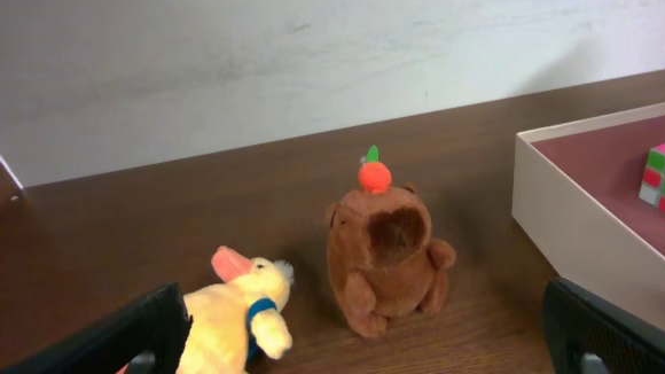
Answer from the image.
right or left: where does the yellow duck plush at column 241, row 304 have to go to get to the box at column 581, row 213? Right.
Does a forward move of 7.2 centimeters leave the gripper's fingertips short of the box at column 581, row 213? Answer yes or no. Yes.
Starting at the yellow duck plush at column 241, row 304 in the picture, would you move down or up to reach the box at column 581, row 213? Up.
gripper goes 20 centimeters forward, fingertips past the yellow duck plush at column 241, row 304? Answer yes or no. Yes.
